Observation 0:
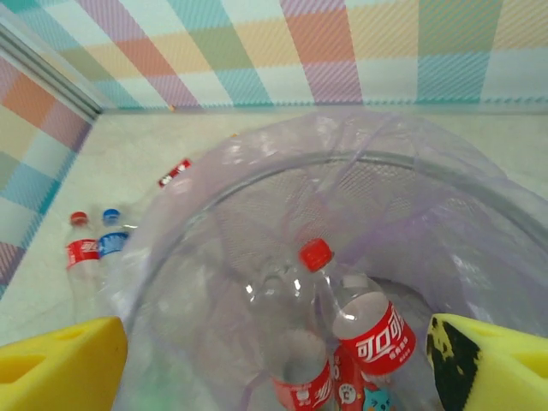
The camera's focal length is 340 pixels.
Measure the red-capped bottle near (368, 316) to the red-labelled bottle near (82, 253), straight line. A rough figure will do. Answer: 498 mm
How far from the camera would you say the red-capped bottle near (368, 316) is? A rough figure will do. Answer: 296 mm
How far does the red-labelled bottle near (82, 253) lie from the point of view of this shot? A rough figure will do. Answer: 577 mm
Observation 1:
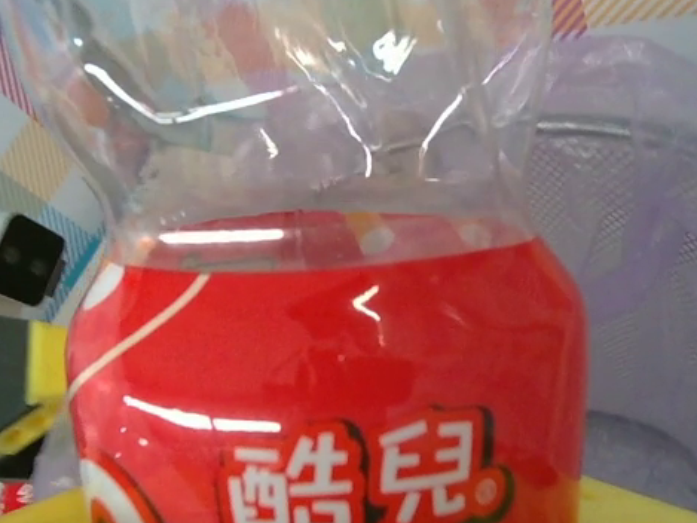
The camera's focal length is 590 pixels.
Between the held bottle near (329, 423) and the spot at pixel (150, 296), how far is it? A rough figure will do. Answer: 23 mm
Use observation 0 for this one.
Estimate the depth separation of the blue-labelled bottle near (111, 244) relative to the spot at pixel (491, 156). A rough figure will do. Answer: 112 mm
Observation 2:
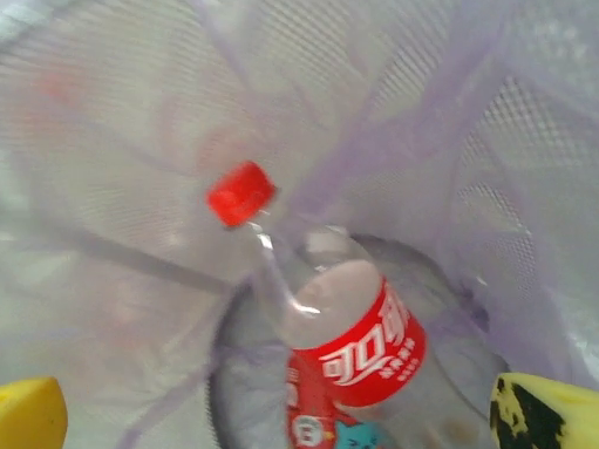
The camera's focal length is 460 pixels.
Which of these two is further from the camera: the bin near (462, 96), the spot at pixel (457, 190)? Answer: The spot at pixel (457, 190)
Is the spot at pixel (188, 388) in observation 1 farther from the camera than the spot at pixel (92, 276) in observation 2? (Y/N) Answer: N
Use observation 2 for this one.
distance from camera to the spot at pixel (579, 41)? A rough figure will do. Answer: 94 mm
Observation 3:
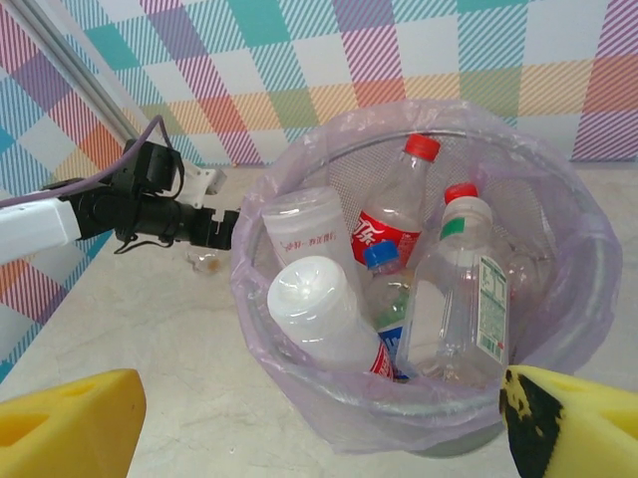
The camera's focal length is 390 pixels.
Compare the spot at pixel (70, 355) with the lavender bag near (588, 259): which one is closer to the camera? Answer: The lavender bag near (588, 259)
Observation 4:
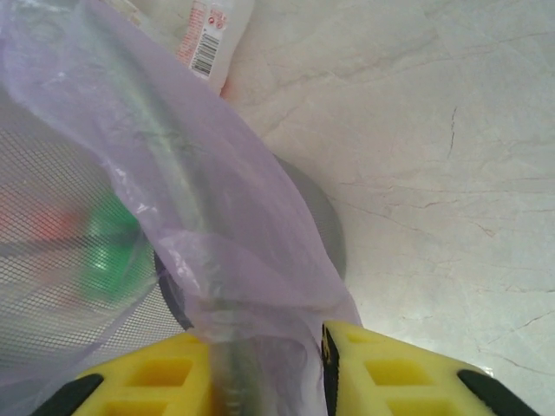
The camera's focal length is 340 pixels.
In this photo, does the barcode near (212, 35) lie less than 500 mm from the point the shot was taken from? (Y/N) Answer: Y
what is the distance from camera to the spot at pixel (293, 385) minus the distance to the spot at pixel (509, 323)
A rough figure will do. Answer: -194 mm
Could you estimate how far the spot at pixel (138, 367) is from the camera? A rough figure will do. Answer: 67 mm
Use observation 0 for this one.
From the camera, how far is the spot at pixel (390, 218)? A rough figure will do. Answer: 244 mm
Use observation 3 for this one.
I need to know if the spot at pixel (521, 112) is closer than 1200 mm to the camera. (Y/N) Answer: Y
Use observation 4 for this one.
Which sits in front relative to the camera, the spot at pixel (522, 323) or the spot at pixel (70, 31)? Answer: The spot at pixel (70, 31)
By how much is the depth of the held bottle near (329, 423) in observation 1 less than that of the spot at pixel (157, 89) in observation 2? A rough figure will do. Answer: 101 mm
